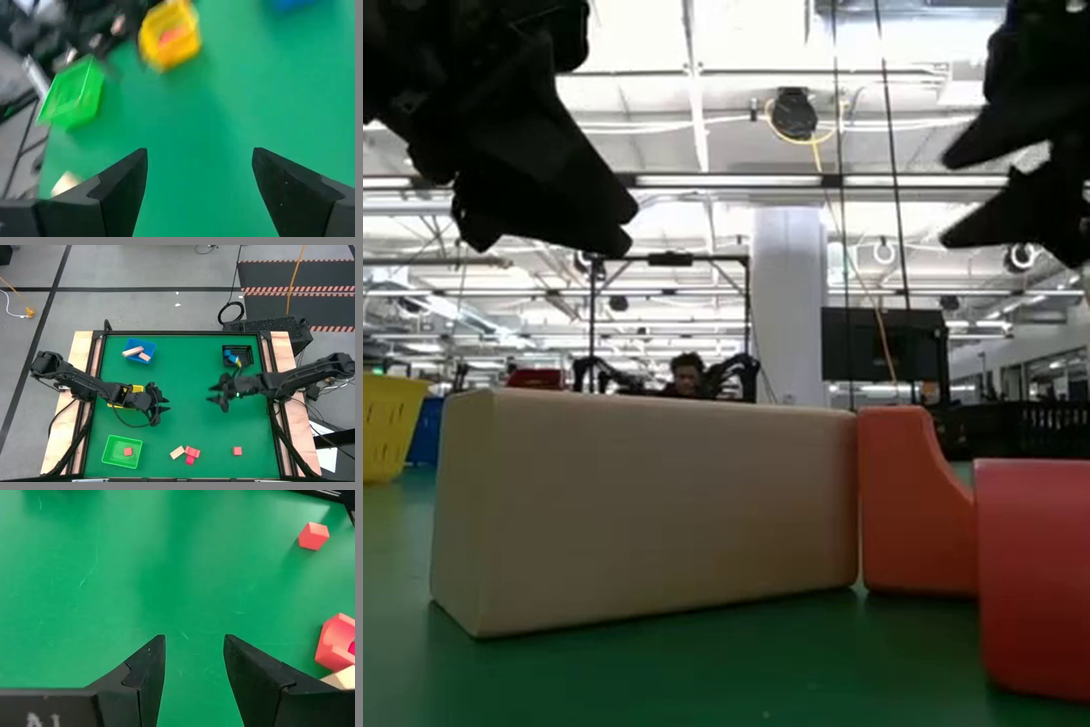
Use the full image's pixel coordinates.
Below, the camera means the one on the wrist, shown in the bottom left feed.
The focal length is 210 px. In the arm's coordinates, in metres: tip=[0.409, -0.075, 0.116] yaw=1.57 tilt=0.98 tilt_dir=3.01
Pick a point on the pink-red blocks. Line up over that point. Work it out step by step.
Pink-red blocks: pixel (338, 641)
Where the gripper would land: (163, 699)
Offset right in the image ≈ 0.201 m
Offset up in the image ≈ 0.065 m
Image right, in the arm's axes = (cos(yaw), sin(yaw)) = (cos(1.57), sin(1.57)) = (0.001, 1.000)
Image up, in the arm's axes = (-sin(yaw), cos(yaw)) = (-1.000, 0.001)
Move = offset right * image right + offset up * image up = 0.201 * (0.001, 1.000) + 0.065 * (-1.000, 0.001) = (-0.065, 0.201) m
Target = tip + move = (0.409, -0.075) + (-0.065, 0.201) = (0.344, 0.126) m
Length of the move = sqrt((-0.065)^2 + 0.201^2) = 0.211 m
Already lined up (within 0.02 m)? 0.211 >= 0.02, so no
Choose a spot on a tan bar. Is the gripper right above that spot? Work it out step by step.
Tan bar: pixel (347, 679)
Where the gripper would land: (163, 699)
Offset right in the image ≈ 0.177 m
Offset up in the image ≈ 0.016 m
Image right, in the arm's axes = (cos(yaw), sin(yaw)) = (cos(1.57), sin(1.57)) = (0.001, 1.000)
Image up, in the arm's axes = (-sin(yaw), cos(yaw)) = (-1.000, 0.001)
Move = offset right * image right + offset up * image up = 0.177 * (0.001, 1.000) + 0.016 * (-1.000, 0.001) = (-0.016, 0.177) m
Target = tip + move = (0.409, -0.075) + (-0.016, 0.177) = (0.393, 0.102) m
Length of the move = sqrt((-0.016)^2 + 0.177^2) = 0.178 m
Lined up (within 0.02 m)? 0.178 >= 0.02, so no
